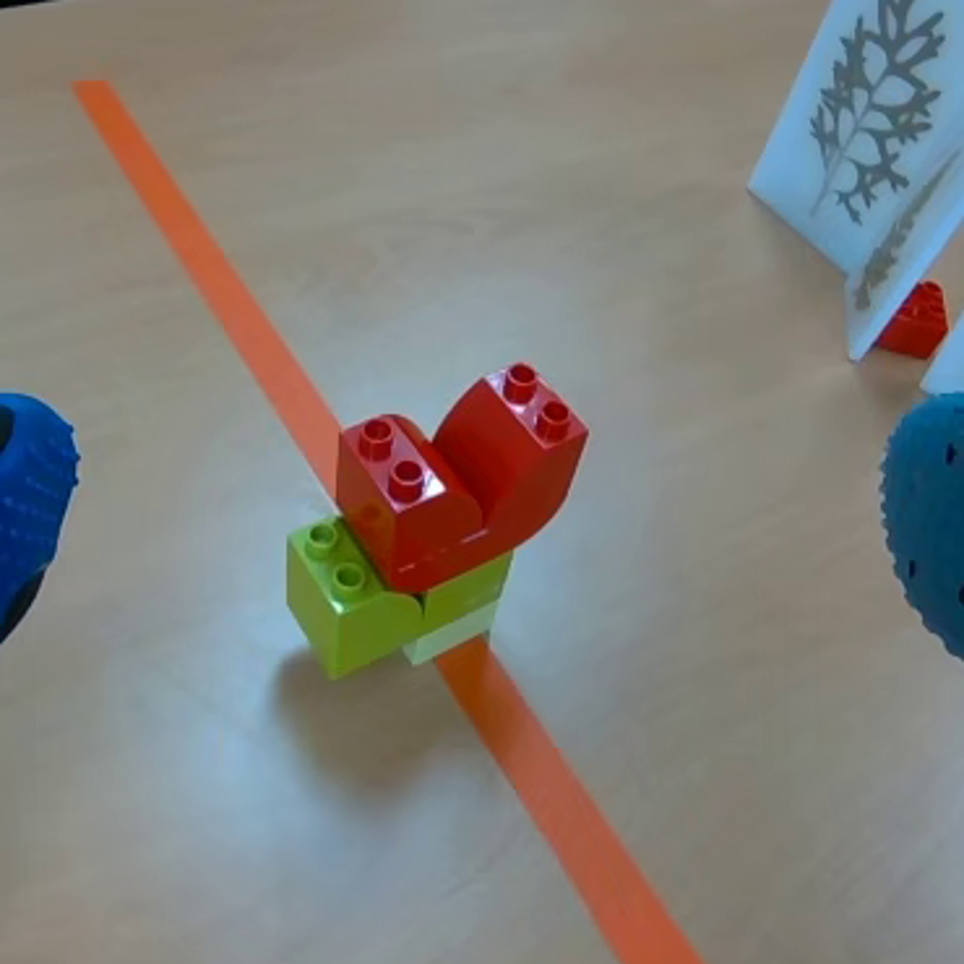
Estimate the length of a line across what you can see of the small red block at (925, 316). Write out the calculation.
Physical span ~ 3.3 cm
Opposite edges: (899, 354), (941, 294)
Span in the image = sqrt((941 - 899)**2 + (354 - 294)**2) = 73 px
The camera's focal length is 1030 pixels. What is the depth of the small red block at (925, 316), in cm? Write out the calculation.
Depth = focal length * physical span / span in the image = 1030 * 3.3 / 73 = 46.6 cm
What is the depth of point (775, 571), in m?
0.373
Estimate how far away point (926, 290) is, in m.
0.465
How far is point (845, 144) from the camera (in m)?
0.480
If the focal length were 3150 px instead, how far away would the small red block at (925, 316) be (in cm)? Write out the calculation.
Depth = focal length * physical span / span in the image = 3150 * 3.3 / 73 = 142.4 cm
